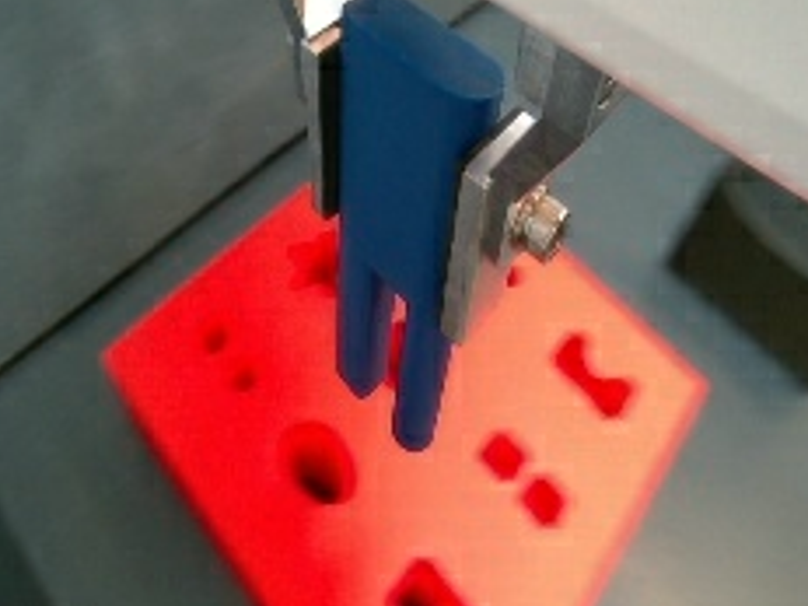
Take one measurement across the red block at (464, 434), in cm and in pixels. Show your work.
Real size ≈ 23.6 cm
Edges: (261, 598), (624, 307)
Size in the image = √((624 - 261)² + (598 - 307)²) = 465 px
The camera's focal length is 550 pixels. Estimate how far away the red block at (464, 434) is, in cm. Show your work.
Distance = focal length · real size / size in the image = 550 · 23.6 / 465 = 27.9 cm
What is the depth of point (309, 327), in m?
0.297
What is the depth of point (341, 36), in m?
0.121
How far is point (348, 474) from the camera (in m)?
0.271
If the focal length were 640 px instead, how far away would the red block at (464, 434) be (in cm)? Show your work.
Distance = focal length · real size / size in the image = 640 · 23.6 / 465 = 32.5 cm
